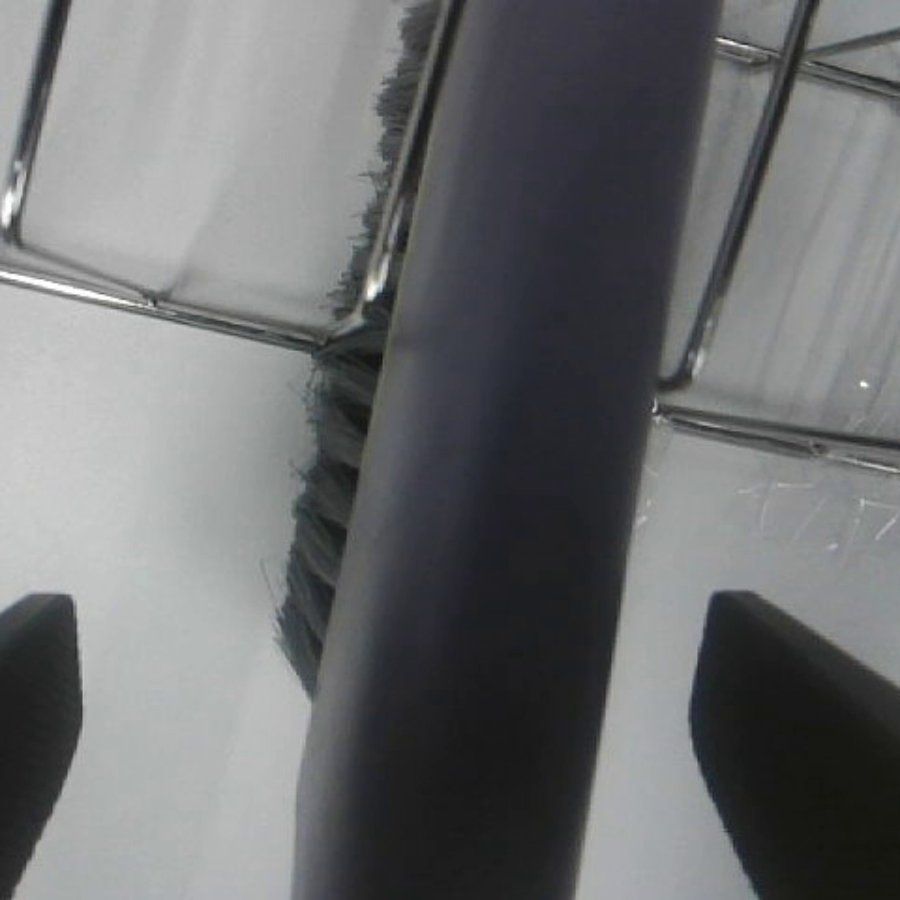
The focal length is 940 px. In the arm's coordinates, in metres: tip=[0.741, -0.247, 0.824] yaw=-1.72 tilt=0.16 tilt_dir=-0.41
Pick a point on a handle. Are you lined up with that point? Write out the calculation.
Handle: at (520, 471)
Spot straight below the gripper: (389, 661)
Error right in the image ≈ 0.011 m
Error up in the image ≈ 0.032 m
Image right, in the arm's axes = (cos(yaw), sin(yaw)) = (cos(-1.72), sin(-1.72)) = (-0.149, -0.989)
Image up, in the arm's axes = (-sin(yaw), cos(yaw)) = (0.989, -0.149)
Move = error right × image right + error up × image up = 0.011 × (-0.149, -0.989) + 0.032 × (0.989, -0.149) = (0.030, -0.016) m
New position = tip + move = (0.741, -0.247) + (0.030, -0.016) = (0.771, -0.263) m
Length of the move = √(0.030² + (-0.016)²) = 0.034 m
Lined up (within 0.02 m)? 0.034 ≥ 0.02, so no
